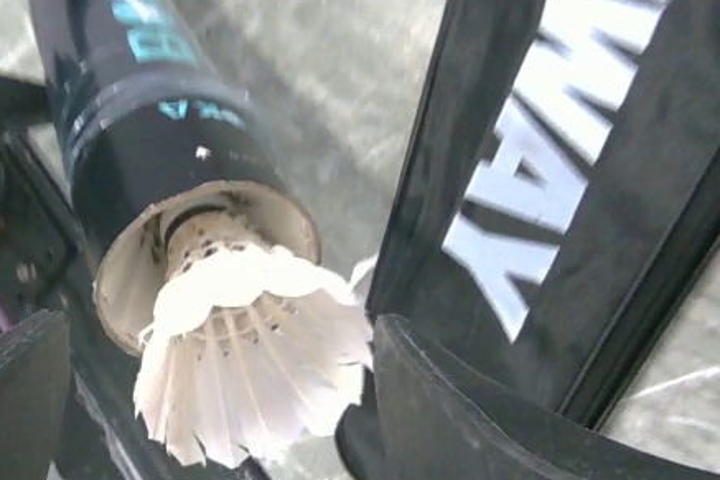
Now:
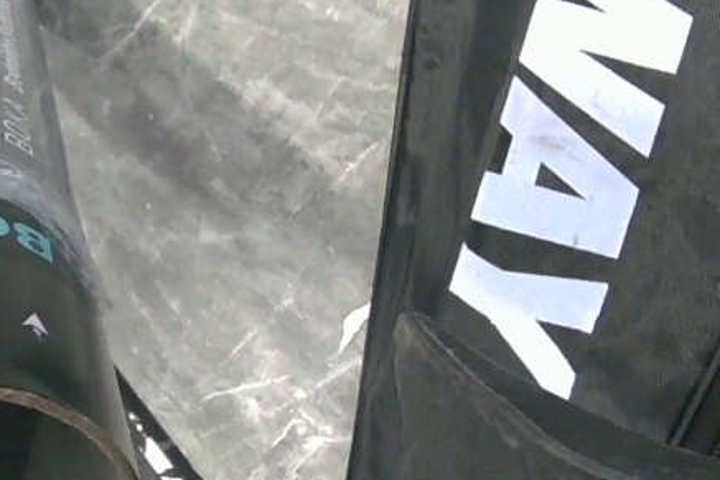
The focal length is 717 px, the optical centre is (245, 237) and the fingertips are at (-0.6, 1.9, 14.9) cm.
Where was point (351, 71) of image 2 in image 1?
[383, 80]
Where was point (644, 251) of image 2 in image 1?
[584, 228]
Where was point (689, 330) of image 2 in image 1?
[608, 284]
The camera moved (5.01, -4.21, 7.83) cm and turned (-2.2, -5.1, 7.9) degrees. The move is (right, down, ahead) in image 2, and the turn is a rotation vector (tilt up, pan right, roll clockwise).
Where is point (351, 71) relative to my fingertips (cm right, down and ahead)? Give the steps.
In image 1: (383, 80)
Lens distortion: small
With the camera's turn undone = (383, 80) rotated by (2.2, 5.1, -7.9) degrees = (426, 25)
Shift in x = 426 - 351 = 75 px
Pixels from centre = 426 - 245 = 181 px
Depth = (focal length * move right - pixels from centre * move ahead) / shift = (717 * 5.01 - 181 * 7.83) / 75 = (3592.17 - 1417.23) / 75 = 2174.94 / 75 = 29.0 cm
Right of the camera = (x - centre x) * depth / focal length = (351 - 245) * 29.0 / 717 = 4.3 cm
Down from the camera = (y - centre y) * depth / focal length = (71 - 237) * 29.0 / 717 = -6.7 cm
From the fingertips = (right, down, depth) - fingertips = (4.3, -6.7, 29.0) - (-0.6, 1.9, 14.9) = (4.9, -8.6, 14.1) cm
Between the fingers? no
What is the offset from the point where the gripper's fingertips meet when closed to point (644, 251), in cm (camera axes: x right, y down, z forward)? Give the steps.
In image 1: (584, 228)
Lens distortion: small
With the camera's turn undone = (584, 228) rotated by (2.2, 5.1, -7.9) degrees = (660, 146)
Shift in y = 146 - 251 = -105 px
Pixels from centre = 146 - 237 = -91 px
Depth = (focal length * move down - pixels from centre * move ahead) / shift = (717 * (-4.21) - (-91) * 7.83) / (-105) = (-3018.57 - (-712.53)) / (-105) = -2306.04 / (-105) = 22.0 cm
Right of the camera ≈ 12.4 cm
Down from the camera ≈ 0.4 cm
From the fingertips = (right, down, depth) - fingertips = (12.4, 0.4, 22.0) - (-0.6, 1.9, 14.9) = (13.0, -1.5, 7.1) cm
Between the fingers? no
